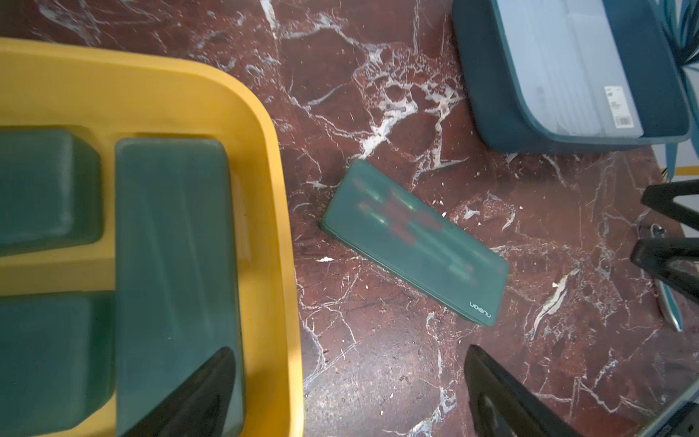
Centering the claw on the yellow tray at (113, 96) means moving it 149 mm to the left and 82 mm up.
The picture puts the carried green case at (375, 217) at a depth of 227 mm.
Centering the tool tip on the carried green case at (375, 217) calls for a sideways translation of 24 mm to the right.
Measured along the approach axis, the fingertips are short of the yellow tray by 107 mm.
